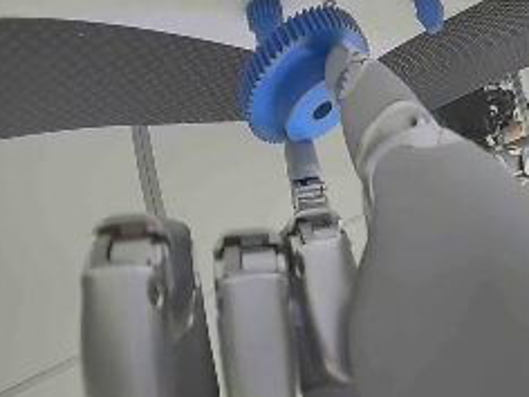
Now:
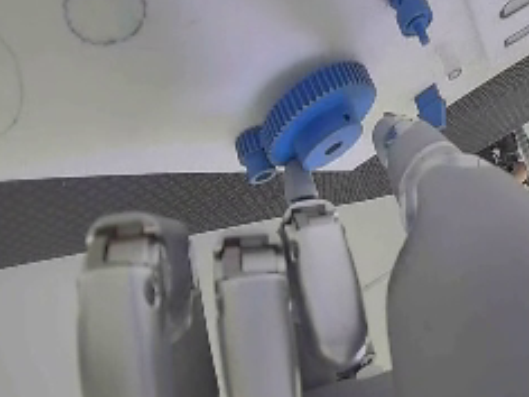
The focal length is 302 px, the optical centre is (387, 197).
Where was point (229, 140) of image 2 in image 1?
[242, 7]
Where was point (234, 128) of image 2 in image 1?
out of view
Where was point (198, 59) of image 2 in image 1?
out of view
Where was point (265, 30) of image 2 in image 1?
out of view
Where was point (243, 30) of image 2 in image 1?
out of view
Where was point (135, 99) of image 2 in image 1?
out of view
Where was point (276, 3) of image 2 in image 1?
out of view
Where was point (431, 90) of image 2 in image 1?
out of view
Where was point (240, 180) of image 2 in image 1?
[244, 66]
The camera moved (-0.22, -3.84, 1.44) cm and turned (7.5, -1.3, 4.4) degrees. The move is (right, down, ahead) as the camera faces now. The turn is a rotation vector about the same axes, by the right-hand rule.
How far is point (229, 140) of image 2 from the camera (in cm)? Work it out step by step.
Match in image 1: (242, 7)
Lens distortion: too large to triangulate
Estimated depth ≈ 15.9 cm
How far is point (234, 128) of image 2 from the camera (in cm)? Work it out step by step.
Match in image 1: out of view, so can't triangulate
Estimated depth ≈ 15.0 cm
